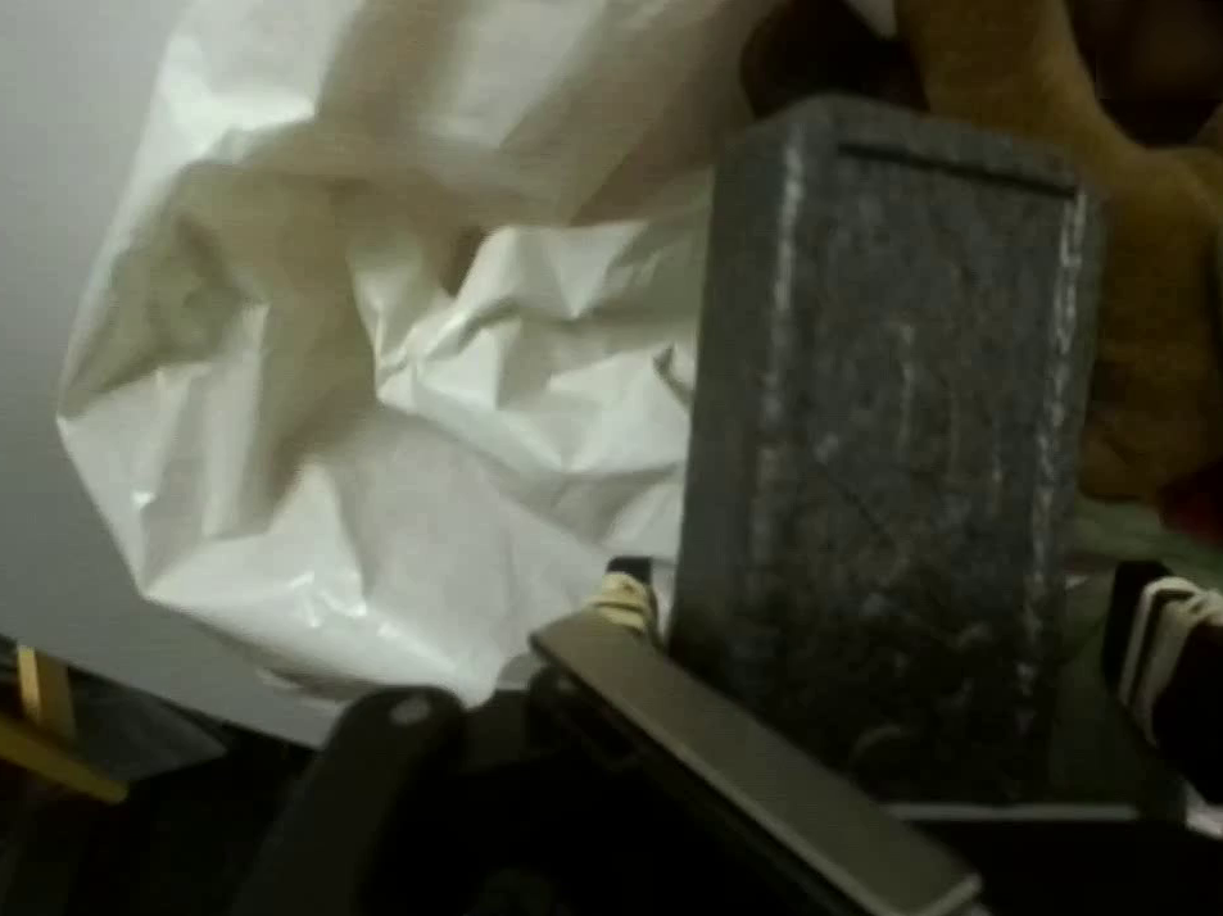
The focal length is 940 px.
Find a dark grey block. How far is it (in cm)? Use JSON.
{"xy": [883, 425], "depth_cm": 12.4}
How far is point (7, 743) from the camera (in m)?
1.121
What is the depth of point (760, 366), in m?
0.120
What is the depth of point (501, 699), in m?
0.117
